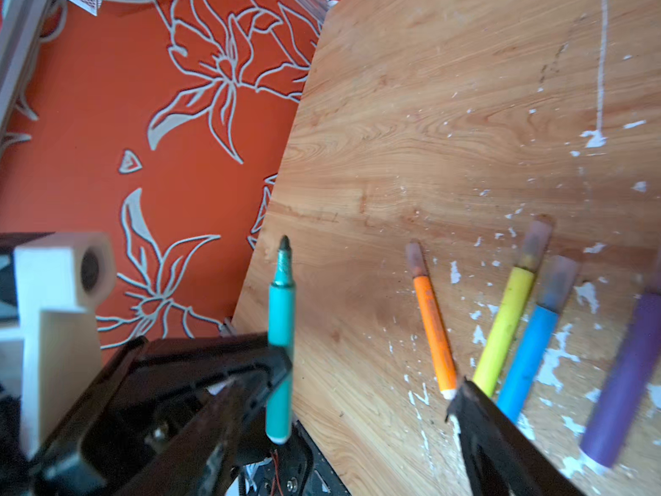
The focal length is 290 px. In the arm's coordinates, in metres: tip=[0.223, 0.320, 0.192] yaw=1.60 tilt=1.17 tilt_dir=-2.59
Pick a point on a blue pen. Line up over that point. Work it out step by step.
Blue pen: pixel (524, 369)
Spot straight below the gripper: (540, 388)
Gap right in the picture ≈ -0.004 m
Gap up in the picture ≈ 0.011 m
Picture right, in the arm's axes = (cos(yaw), sin(yaw)) = (cos(1.60), sin(1.60)) = (-0.029, 1.000)
Picture up, in the arm's axes = (-sin(yaw), cos(yaw)) = (-1.000, -0.029)
Move = gap right * picture right + gap up * picture up = -0.004 * (-0.029, 1.000) + 0.011 * (-1.000, -0.029) = (-0.011, -0.004) m
New position = tip + move = (0.223, 0.320) + (-0.011, -0.004) = (0.212, 0.316) m
Distance to move = sqrt((-0.011)^2 + (-0.004)^2) = 0.012 m
Already lined up (within 0.02 m)? 0.012 < 0.02, so yes
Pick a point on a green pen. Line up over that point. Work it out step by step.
Green pen: pixel (284, 288)
Spot straight below the gripper: (540, 388)
Gap right in the picture ≈ -0.055 m
Gap up in the picture ≈ 0.048 m
Picture right, in the arm's axes = (cos(yaw), sin(yaw)) = (cos(1.60), sin(1.60)) = (-0.029, 1.000)
Picture up, in the arm's axes = (-sin(yaw), cos(yaw)) = (-1.000, -0.029)
Move = gap right * picture right + gap up * picture up = -0.055 * (-0.029, 1.000) + 0.048 * (-1.000, -0.029) = (-0.046, -0.056) m
New position = tip + move = (0.223, 0.320) + (-0.046, -0.056) = (0.177, 0.264) m
Distance to move = sqrt((-0.046)^2 + (-0.056)^2) = 0.072 m
Already lined up (within 0.02 m)? 0.072 >= 0.02, so no
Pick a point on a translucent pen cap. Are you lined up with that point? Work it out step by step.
Translucent pen cap: pixel (538, 235)
Spot straight below the gripper: (540, 388)
Gap right in the picture ≈ 0.028 m
Gap up in the picture ≈ 0.096 m
Picture right, in the arm's axes = (cos(yaw), sin(yaw)) = (cos(1.60), sin(1.60)) = (-0.029, 1.000)
Picture up, in the arm's axes = (-sin(yaw), cos(yaw)) = (-1.000, -0.029)
Move = gap right * picture right + gap up * picture up = 0.028 * (-0.029, 1.000) + 0.096 * (-1.000, -0.029) = (-0.097, 0.025) m
New position = tip + move = (0.223, 0.320) + (-0.097, 0.025) = (0.126, 0.345) m
Distance to move = sqrt((-0.097)^2 + 0.025^2) = 0.100 m
Lined up (within 0.02 m)? 0.100 >= 0.02, so no
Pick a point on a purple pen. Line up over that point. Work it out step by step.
Purple pen: pixel (656, 309)
Spot straight below the gripper: (540, 388)
Gap right in the picture ≈ 0.072 m
Gap up in the picture ≈ 0.036 m
Picture right, in the arm's axes = (cos(yaw), sin(yaw)) = (cos(1.60), sin(1.60)) = (-0.029, 1.000)
Picture up, in the arm's axes = (-sin(yaw), cos(yaw)) = (-1.000, -0.029)
Move = gap right * picture right + gap up * picture up = 0.072 * (-0.029, 1.000) + 0.036 * (-1.000, -0.029) = (-0.038, 0.071) m
New position = tip + move = (0.223, 0.320) + (-0.038, 0.071) = (0.185, 0.391) m
Distance to move = sqrt((-0.038)^2 + 0.071^2) = 0.081 m
Already lined up (within 0.02 m)? 0.081 >= 0.02, so no
